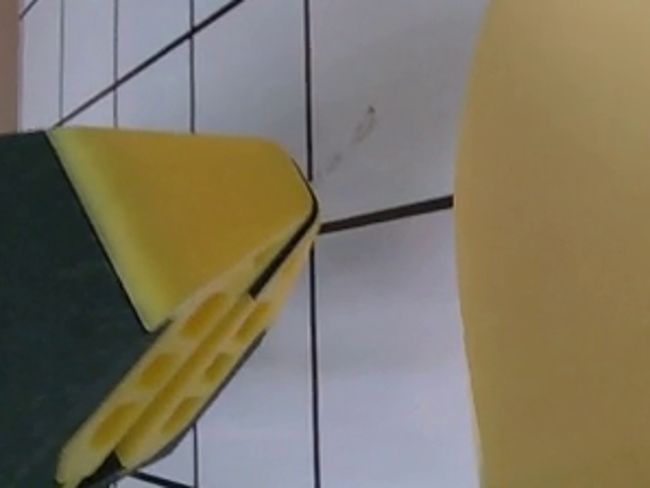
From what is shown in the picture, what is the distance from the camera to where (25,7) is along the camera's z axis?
0.664 m

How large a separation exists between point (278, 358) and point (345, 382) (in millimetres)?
46

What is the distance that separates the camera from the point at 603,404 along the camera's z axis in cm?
18.5

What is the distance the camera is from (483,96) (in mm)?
227

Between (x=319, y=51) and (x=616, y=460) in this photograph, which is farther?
(x=319, y=51)

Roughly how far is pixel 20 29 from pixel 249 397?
43.5 centimetres

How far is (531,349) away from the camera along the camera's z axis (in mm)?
206

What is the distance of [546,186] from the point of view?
206mm

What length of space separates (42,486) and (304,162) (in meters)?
0.185

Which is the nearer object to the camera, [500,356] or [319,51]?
[500,356]

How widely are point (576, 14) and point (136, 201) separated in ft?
0.388

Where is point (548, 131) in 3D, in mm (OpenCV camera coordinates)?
(55, -28, 207)

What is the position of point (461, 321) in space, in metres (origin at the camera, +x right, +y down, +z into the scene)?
(0.037, 0.021, 0.233)

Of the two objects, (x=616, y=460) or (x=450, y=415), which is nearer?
(x=616, y=460)

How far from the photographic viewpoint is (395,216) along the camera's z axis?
0.261 m

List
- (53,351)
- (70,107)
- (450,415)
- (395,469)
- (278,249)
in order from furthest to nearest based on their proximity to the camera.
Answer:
(70,107), (395,469), (450,415), (278,249), (53,351)

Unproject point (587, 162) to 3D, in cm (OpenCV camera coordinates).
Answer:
(6.1, -1.9, 19.5)

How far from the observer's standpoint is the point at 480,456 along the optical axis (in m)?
0.216

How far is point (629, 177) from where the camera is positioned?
18.4 centimetres

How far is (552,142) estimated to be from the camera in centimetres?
20.5

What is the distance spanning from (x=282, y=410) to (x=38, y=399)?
190mm

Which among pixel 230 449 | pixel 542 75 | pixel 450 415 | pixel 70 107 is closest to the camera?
pixel 542 75

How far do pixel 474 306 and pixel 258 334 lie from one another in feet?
0.230
